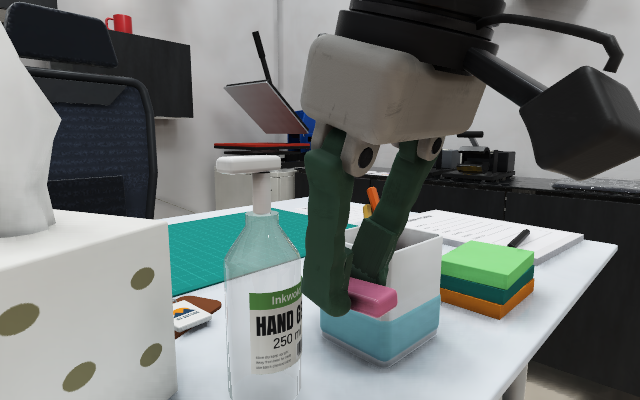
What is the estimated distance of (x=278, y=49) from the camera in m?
2.820

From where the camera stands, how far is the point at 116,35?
1.778 meters

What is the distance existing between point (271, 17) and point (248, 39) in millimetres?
280

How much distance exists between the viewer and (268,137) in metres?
2.851

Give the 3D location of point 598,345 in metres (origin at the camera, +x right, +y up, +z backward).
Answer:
(0.939, -0.490, -1.312)

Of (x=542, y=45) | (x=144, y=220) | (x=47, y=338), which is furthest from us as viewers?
(x=542, y=45)

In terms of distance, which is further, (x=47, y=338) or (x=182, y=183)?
(x=182, y=183)

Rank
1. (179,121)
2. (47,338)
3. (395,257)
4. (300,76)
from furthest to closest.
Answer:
(300,76)
(179,121)
(395,257)
(47,338)

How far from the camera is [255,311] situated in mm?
242

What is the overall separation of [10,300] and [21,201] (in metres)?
0.072

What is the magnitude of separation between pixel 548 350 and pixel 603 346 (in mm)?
173

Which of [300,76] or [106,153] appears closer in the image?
[106,153]

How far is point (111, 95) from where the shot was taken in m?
1.225

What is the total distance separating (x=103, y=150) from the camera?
1.215 m

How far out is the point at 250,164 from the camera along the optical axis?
0.776 ft

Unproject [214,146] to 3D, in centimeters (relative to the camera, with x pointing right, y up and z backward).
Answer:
(-61.6, 31.3, -227.5)

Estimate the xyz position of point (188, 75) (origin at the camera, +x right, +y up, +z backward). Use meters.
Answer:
(-0.698, 0.661, -2.066)

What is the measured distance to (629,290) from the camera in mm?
1238

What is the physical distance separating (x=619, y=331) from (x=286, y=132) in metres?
1.861

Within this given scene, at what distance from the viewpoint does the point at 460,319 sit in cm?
39.0

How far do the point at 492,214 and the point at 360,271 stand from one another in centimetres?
140.5

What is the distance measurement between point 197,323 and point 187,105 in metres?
1.919

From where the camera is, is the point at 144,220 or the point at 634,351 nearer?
the point at 144,220
